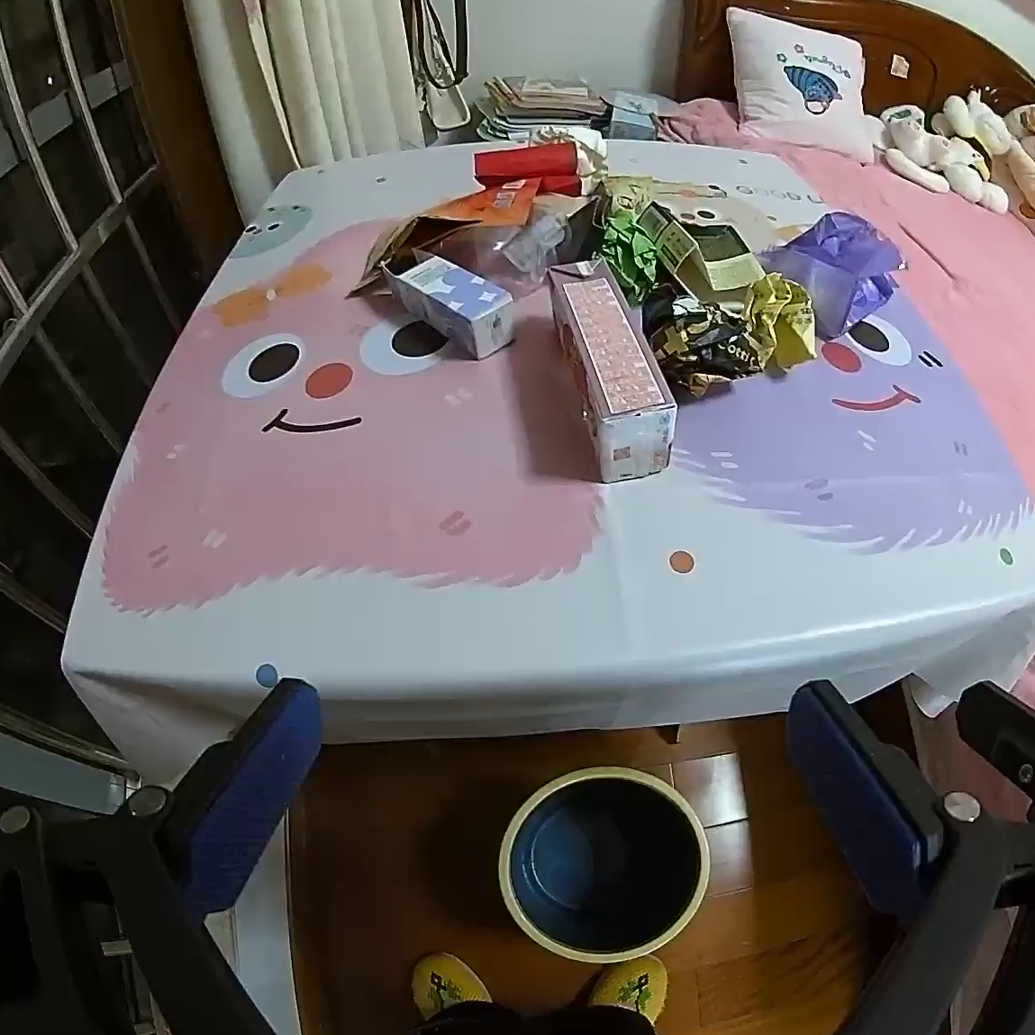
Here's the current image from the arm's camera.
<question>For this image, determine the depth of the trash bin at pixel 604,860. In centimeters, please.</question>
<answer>Roughly 73.0 cm</answer>
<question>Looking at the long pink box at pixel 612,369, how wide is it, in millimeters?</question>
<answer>Roughly 40 mm</answer>
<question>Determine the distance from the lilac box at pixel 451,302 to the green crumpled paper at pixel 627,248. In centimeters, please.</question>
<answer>Roughly 13.3 cm</answer>
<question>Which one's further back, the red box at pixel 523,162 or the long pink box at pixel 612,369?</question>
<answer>The red box</answer>
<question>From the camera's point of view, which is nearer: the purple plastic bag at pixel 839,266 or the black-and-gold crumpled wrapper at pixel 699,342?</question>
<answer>The black-and-gold crumpled wrapper</answer>
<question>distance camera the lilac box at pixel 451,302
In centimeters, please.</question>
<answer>Roughly 32.8 cm</answer>
